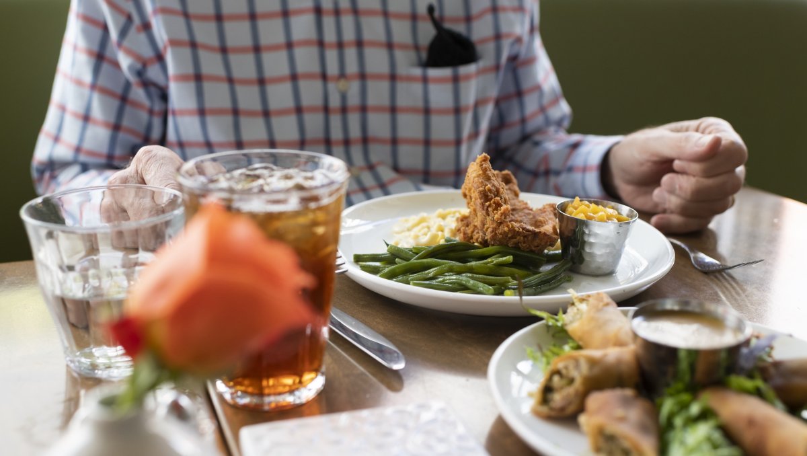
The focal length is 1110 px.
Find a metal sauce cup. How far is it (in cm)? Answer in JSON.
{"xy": [686, 351], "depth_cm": 57.3}
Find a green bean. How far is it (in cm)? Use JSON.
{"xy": [468, 270], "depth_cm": 82.7}
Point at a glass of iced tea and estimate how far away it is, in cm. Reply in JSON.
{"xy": [295, 222], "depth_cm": 57.6}
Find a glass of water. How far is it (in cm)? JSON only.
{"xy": [96, 262], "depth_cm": 64.5}
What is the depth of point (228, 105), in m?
1.19
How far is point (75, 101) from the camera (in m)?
1.16
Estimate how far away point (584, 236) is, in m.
0.83
